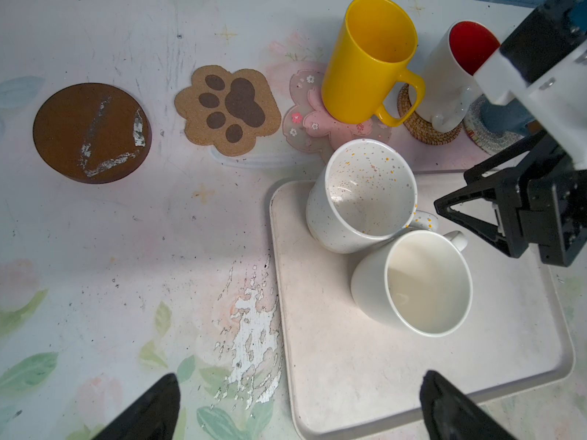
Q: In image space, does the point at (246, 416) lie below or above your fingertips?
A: Below
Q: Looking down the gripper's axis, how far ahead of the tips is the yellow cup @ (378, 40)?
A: 29.1 cm
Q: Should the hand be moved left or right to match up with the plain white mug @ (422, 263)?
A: Right
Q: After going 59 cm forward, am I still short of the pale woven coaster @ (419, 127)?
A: No
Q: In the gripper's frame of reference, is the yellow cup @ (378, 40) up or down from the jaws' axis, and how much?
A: Up 14.7 cm
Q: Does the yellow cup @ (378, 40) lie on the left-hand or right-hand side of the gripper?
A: Right
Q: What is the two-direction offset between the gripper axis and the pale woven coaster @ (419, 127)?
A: Right 17.4 cm, up 5.5 cm
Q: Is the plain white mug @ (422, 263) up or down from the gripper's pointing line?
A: Down
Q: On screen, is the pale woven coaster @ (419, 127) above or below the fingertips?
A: Above
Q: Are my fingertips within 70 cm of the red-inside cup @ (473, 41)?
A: Yes
